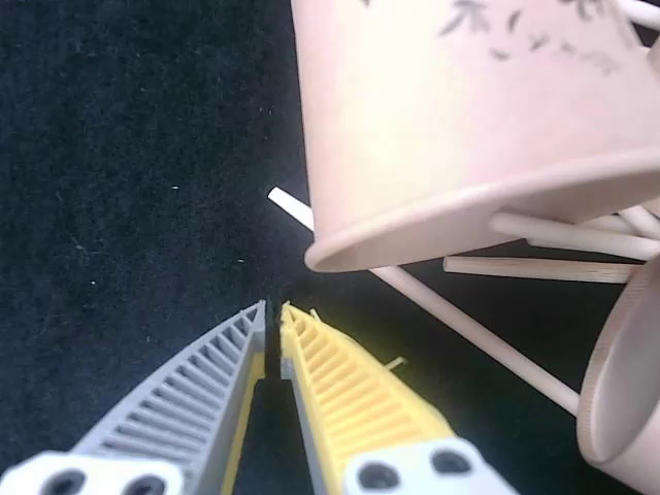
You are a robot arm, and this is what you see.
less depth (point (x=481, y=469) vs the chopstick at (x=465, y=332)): Point (x=481, y=469)
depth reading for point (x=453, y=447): 8 cm
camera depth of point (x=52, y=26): 15 cm
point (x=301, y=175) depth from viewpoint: 15 cm
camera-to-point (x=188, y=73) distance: 15 cm
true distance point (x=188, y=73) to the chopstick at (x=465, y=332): 12 cm
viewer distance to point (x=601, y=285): 14 cm
